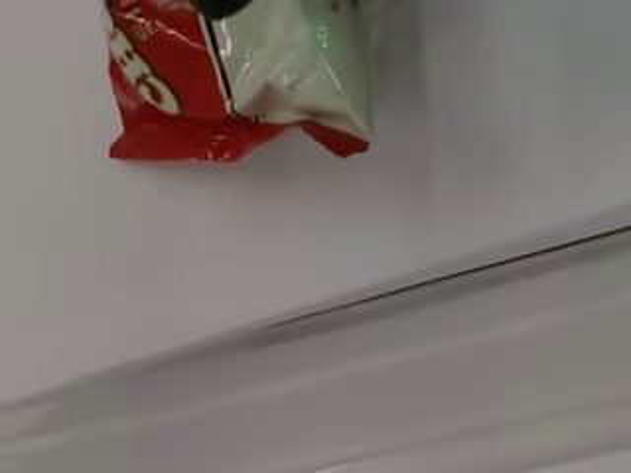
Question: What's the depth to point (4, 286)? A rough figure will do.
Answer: ~8 inches

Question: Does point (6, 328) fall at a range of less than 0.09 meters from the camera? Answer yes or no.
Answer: no

